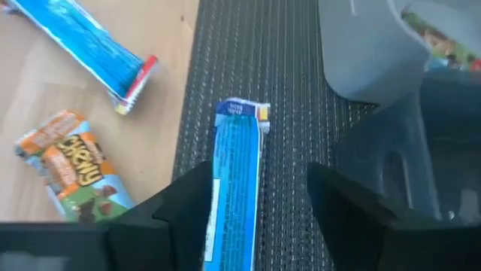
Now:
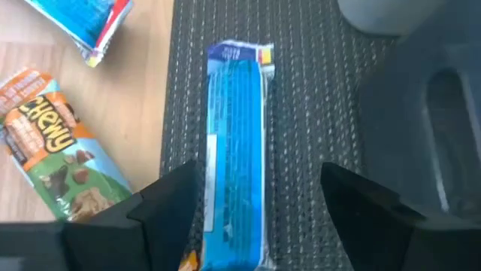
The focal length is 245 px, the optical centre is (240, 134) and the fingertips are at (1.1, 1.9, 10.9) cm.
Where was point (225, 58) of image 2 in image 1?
[230, 113]
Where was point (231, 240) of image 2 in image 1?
[226, 268]
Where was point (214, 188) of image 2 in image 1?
[215, 225]
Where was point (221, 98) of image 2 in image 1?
[225, 147]
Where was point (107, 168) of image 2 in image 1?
[126, 201]
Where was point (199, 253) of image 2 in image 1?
out of view
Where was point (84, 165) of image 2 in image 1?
[108, 198]
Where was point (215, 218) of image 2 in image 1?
[214, 250]
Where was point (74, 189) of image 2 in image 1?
[99, 219]
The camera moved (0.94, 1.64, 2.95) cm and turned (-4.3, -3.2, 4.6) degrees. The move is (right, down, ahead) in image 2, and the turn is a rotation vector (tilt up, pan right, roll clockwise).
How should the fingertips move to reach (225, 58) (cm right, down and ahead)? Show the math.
Match in image 1: (230, 113)
Lens distortion: small
Corrected for the turn = (230, 113) rotated by (4.3, 3.2, -4.6) degrees = (241, 95)
Parallax in y = 95 - 58 = 37 px
Pixels from centre = 95 - 134 = -39 px
Depth = (focal length * move down - pixels from centre * move ahead) / parallax = (245 * 1.64 - (-39) * 2.95) / 37 = (401.8 - (-115.05)) / 37 = 516.85 / 37 = 14.0 cm
Right of the camera = (x - centre x) * depth / focal length = (225 - 240) * 14.0 / 245 = -0.9 cm
Down from the camera = (y - centre y) * depth / focal length = (58 - 134) * 14.0 / 245 = -4.3 cm
From the fingertips = (right, down, depth) - fingertips = (-0.9, -4.3, 14.0) - (1.1, 1.9, 10.9) = (-2.0, -6.2, 3.1) cm
Would closing now pinch that exact spot? no
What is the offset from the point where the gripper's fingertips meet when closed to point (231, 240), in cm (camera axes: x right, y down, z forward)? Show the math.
Match in image 1: (226, 268)
Lens distortion: small
Corrected for the turn = (226, 268) rotated by (4.3, 3.2, -4.6) degrees = (250, 245)
Parallax in x = 250 - 231 = 19 px
Pixels from centre = 250 - 240 = 10 px
Depth = (focal length * move right - pixels from centre * move ahead) / parallax = (245 * 0.94 - 10 * 2.95) / 19 = (230.3 - 29.5) / 19 = 200.8 / 19 = 10.6 cm
Right of the camera = (x - centre x) * depth / focal length = (231 - 240) * 10.6 / 245 = -0.4 cm
Down from the camera = (y - centre y) * depth / focal length = (240 - 134) * 10.6 / 245 = 4.6 cm
From the fingertips = (right, down, depth) - fingertips = (-0.4, 4.6, 10.6) - (1.1, 1.9, 10.9) = (-1.5, 2.7, -0.3) cm
Would closing now pinch that exact spot? no
